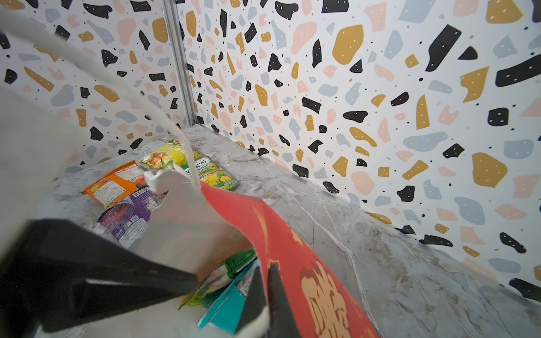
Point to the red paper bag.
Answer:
(293,249)

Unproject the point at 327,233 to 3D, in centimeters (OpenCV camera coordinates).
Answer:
(13.7, 13.8, 42.5)

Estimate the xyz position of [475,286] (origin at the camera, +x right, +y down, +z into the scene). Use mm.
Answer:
(391, 207, 353)

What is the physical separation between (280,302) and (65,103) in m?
0.75

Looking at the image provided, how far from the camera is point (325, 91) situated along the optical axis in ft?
1.43

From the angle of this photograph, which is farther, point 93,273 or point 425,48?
point 425,48

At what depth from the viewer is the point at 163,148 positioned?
54.6 centimetres

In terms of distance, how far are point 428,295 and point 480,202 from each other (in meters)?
0.19

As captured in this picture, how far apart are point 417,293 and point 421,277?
0.123ft

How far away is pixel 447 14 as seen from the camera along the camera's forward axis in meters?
0.28

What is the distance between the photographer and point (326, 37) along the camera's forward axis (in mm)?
389

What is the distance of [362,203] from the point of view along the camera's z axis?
19.74 inches

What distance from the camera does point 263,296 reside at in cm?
7.2

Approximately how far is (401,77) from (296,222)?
339 millimetres

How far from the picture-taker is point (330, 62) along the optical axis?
0.40 meters

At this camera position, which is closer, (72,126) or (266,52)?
(266,52)

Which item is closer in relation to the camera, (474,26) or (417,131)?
(474,26)

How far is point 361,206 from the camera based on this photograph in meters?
0.51
